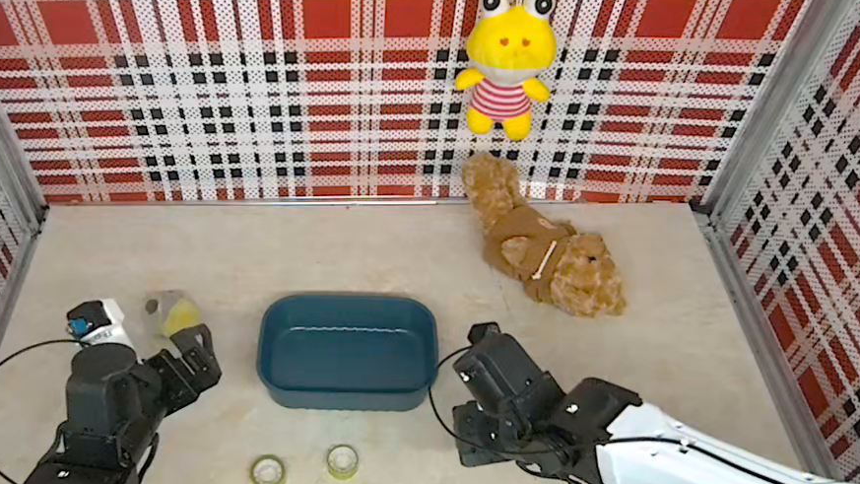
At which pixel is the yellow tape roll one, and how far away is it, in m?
(267, 474), 0.924 m
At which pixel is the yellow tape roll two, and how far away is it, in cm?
(342, 461), 93.9 cm
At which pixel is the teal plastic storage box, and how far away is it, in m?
(330, 353), 1.058 m
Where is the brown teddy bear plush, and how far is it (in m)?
(563, 268), 1.037 m
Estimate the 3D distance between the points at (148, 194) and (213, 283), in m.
0.254
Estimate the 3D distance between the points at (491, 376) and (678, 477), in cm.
18.3
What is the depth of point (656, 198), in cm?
127.0
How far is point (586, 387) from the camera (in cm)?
62.5
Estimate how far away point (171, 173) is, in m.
1.256
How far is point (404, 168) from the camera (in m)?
1.263
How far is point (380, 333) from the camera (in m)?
1.087
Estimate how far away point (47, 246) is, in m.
1.206
